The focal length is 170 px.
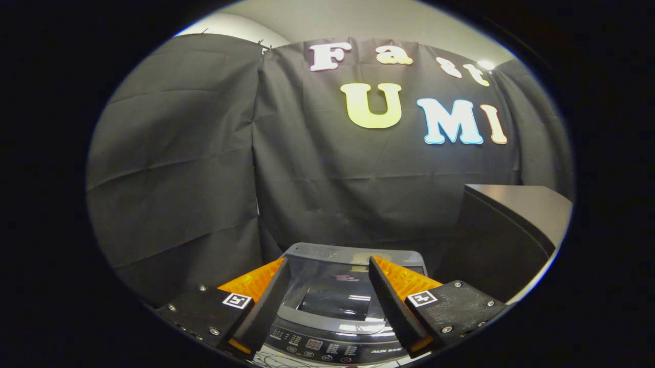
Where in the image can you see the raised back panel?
(327, 251)

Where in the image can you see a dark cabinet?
(511,225)

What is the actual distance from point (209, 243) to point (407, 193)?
96.1cm

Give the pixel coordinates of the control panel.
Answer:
[320,347]

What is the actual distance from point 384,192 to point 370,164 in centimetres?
17.2

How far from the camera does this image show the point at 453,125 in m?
0.652

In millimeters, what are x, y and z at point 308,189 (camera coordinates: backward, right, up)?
(-806, -117, 8)

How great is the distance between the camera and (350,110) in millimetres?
751

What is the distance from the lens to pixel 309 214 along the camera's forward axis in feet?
2.695

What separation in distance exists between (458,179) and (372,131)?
21.39 inches

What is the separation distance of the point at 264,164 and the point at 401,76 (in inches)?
36.55

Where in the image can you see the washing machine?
(337, 301)

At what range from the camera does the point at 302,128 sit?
757 mm

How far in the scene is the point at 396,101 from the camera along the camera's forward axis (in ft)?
2.331

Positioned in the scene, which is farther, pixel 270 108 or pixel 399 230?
pixel 399 230

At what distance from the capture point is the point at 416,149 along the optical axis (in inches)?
29.34

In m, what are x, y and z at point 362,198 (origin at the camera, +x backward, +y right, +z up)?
(-0.806, 0.144, -0.041)

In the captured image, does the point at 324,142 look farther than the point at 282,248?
No

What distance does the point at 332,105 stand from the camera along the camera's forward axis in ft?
2.443

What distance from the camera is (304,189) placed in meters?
0.804
